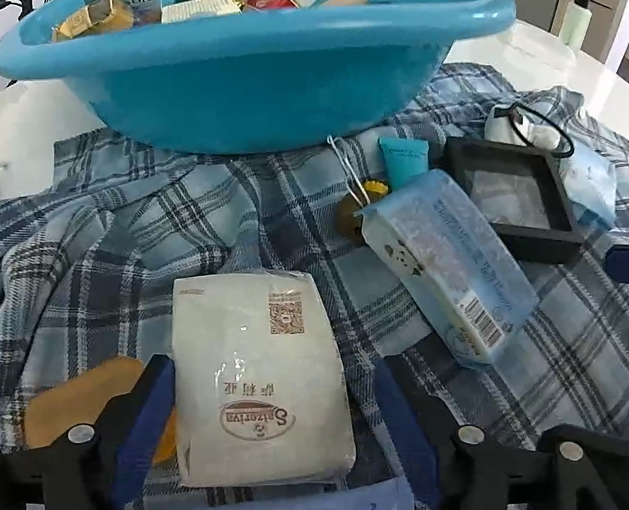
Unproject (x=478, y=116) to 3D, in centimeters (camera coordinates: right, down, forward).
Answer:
(12.0, -10.0, 23.5)

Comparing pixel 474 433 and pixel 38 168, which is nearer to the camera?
pixel 474 433

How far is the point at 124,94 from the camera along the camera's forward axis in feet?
0.458

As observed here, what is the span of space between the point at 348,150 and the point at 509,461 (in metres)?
0.169

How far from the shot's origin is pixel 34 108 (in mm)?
259

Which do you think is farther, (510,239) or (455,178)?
(455,178)

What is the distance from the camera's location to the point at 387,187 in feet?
0.606

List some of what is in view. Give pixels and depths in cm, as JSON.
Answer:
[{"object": "teal tube", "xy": [406, 157], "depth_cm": 19.0}, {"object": "white sealed packet", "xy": [260, 375], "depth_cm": 11.4}, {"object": "blue tissue pack", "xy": [450, 267], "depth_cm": 13.1}, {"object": "blue basin", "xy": [253, 95], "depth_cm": 14.4}]

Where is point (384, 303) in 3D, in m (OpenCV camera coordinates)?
(0.030, 0.020, 0.155)

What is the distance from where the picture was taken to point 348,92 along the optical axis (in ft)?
0.522

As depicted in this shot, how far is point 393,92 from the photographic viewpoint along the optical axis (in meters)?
0.176

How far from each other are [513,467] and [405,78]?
172mm

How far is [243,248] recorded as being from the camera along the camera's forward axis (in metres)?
0.159

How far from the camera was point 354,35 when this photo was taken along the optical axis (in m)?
0.100

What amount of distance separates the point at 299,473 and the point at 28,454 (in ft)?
0.264

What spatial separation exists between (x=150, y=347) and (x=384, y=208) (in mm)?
109

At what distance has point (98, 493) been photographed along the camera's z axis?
0.174 feet

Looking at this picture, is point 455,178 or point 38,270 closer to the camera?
point 38,270
